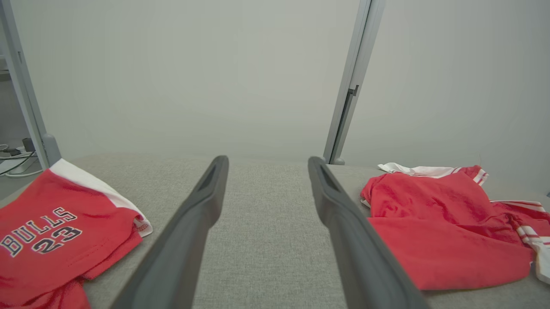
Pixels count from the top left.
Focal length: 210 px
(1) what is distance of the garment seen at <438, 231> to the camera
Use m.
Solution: 0.260 m.
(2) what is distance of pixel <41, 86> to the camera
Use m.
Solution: 0.644 m.
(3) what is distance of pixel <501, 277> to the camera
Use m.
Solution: 0.221 m.
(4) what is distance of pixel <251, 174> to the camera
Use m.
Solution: 0.389 m.
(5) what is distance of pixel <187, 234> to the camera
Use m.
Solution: 0.066 m.
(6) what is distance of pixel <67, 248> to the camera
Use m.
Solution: 0.185 m.
